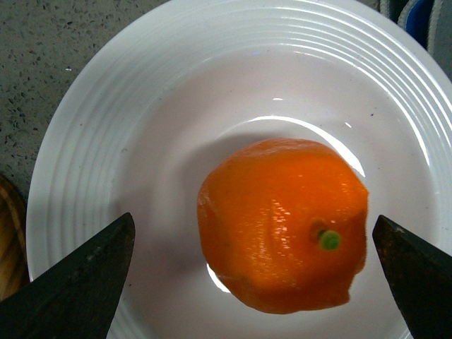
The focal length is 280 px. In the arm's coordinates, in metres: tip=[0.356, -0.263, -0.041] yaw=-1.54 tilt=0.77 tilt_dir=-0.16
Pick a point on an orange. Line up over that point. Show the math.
Orange: at (282, 226)
Where the gripper would land: (254, 224)
Offset right in the picture ≈ 0.005 m
Offset up in the picture ≈ -0.001 m
Picture right, in the arm's axes = (cos(yaw), sin(yaw)) = (cos(-1.54), sin(-1.54)) = (0.031, -1.000)
Picture up, in the arm's axes = (-sin(yaw), cos(yaw)) = (1.000, 0.031)
Move = offset right × picture right + offset up × picture up = 0.005 × (0.031, -1.000) + (-0.001) × (1.000, 0.031) = (-0.001, -0.005) m
New position = tip + move = (0.356, -0.263) + (-0.001, -0.005) = (0.355, -0.268) m
Distance to move = √((-0.001)² + (-0.005)²) = 0.005 m
Lined up before moving (within 0.02 m)? 0.005 < 0.02, so yes
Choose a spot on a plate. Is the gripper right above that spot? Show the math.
Plate: at (92, 141)
Where the gripper would land: (254, 224)
Offset right in the picture ≈ -0.063 m
Offset up in the picture ≈ 0.033 m
Picture right, in the arm's axes = (cos(yaw), sin(yaw)) = (cos(-1.54), sin(-1.54)) = (0.031, -1.000)
Picture up, in the arm's axes = (-sin(yaw), cos(yaw)) = (1.000, 0.031)
Move = offset right × picture right + offset up × picture up = -0.063 × (0.031, -1.000) + 0.033 × (1.000, 0.031) = (0.031, 0.064) m
New position = tip + move = (0.356, -0.263) + (0.031, 0.064) = (0.387, -0.199) m
Distance to move = √(0.031² + 0.064²) = 0.071 m
Lined up (within 0.02 m)? 0.071 ≥ 0.02, so no
